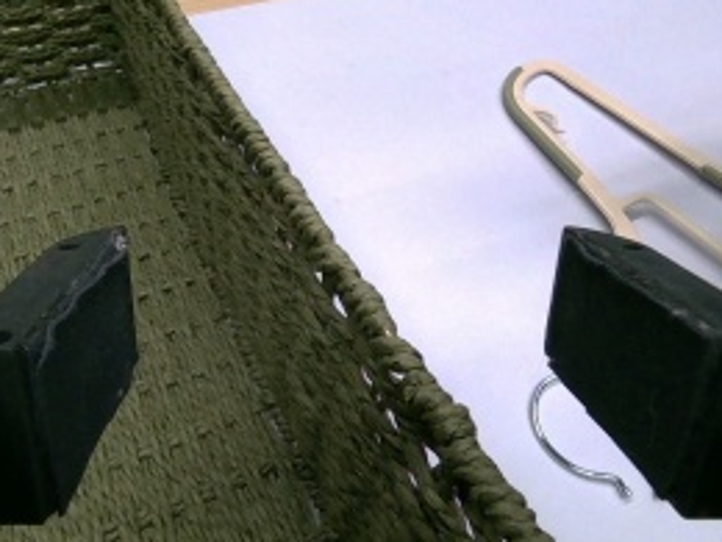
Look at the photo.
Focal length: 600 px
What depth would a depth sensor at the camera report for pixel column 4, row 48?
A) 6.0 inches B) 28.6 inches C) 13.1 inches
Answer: C
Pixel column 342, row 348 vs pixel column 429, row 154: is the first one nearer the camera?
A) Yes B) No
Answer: A
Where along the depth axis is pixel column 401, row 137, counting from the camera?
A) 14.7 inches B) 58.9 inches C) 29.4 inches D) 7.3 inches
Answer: A
